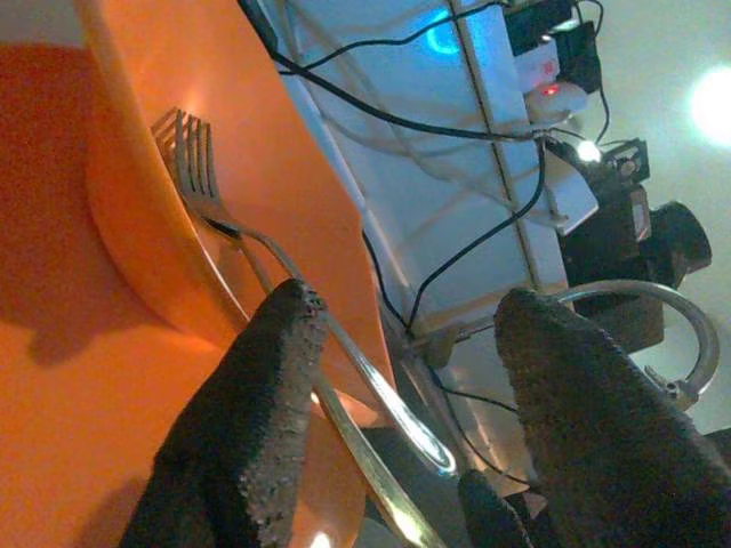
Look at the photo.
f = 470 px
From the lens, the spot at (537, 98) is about 18.5 inches away.
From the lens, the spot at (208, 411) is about 2.5 inches away.
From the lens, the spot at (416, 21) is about 16.0 inches away.
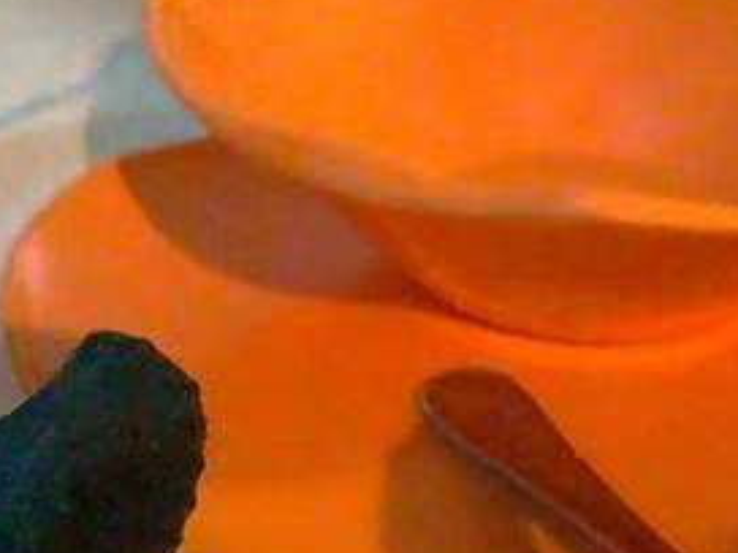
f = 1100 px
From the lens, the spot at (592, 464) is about 7.6 inches away.
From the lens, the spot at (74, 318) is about 8.9 inches away.
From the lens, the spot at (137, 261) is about 9.7 inches away.
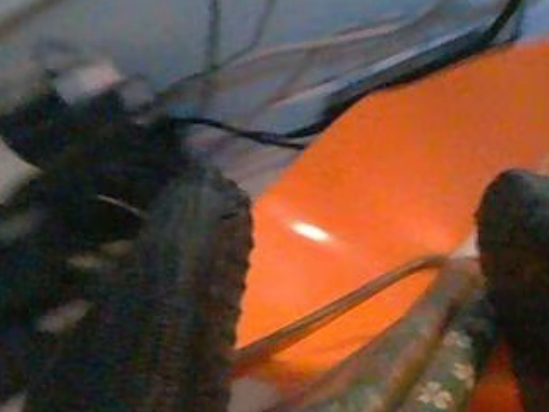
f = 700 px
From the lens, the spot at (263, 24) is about 21.2 inches away.
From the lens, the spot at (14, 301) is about 13.7 inches away.
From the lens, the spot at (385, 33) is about 20.0 inches away.
